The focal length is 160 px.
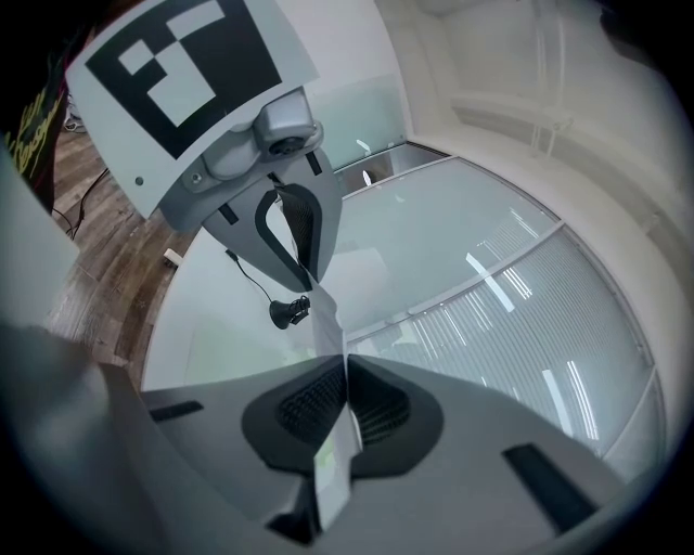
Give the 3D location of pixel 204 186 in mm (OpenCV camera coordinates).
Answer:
(-76, -46, 65)

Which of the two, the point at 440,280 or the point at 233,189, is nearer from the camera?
the point at 233,189

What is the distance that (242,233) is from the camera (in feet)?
0.305

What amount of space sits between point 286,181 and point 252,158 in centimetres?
2.6

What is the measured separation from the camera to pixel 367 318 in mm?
597

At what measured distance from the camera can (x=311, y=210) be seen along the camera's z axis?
0.118 metres

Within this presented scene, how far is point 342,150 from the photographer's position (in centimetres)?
142.6

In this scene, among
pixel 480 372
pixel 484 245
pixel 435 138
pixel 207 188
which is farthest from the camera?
pixel 435 138

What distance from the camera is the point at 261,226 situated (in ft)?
0.332

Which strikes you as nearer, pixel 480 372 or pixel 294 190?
pixel 294 190

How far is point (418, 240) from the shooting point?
69.5 centimetres

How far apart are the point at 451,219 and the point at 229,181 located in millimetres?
857

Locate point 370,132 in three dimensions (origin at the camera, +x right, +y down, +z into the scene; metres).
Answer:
(0.232, -1.406, 1.332)

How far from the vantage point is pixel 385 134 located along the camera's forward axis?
136.2 centimetres

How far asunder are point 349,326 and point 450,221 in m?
0.660

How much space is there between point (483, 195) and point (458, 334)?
29.93 inches

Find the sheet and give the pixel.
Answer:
[324,324]

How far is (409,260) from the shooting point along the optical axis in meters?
0.659
